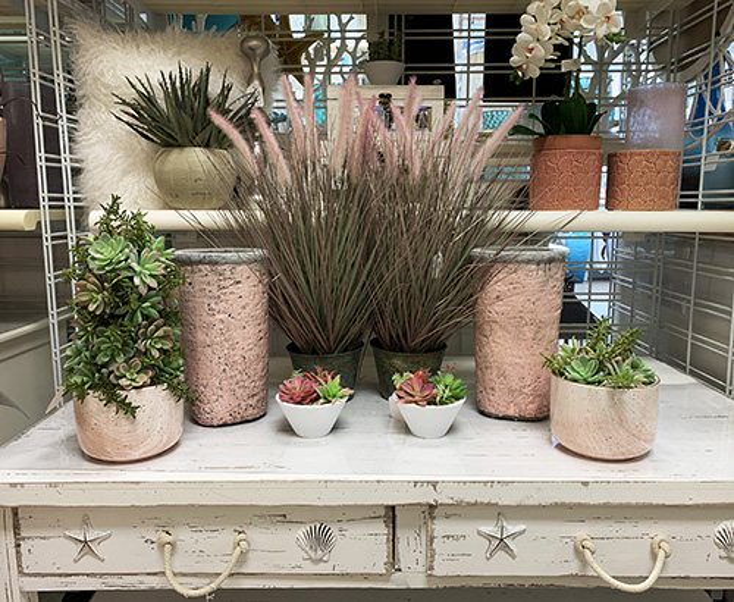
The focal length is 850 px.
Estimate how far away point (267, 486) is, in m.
1.057
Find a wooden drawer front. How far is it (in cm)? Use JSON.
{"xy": [206, 539], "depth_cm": 108.1}
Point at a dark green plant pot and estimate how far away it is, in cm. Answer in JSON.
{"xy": [331, 363], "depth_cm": 128.7}
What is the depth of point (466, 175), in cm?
121.2
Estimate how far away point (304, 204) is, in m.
1.200
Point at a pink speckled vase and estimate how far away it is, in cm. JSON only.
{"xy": [225, 334], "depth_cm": 118.3}
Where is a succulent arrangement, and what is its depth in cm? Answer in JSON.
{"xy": [124, 312], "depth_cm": 108.5}
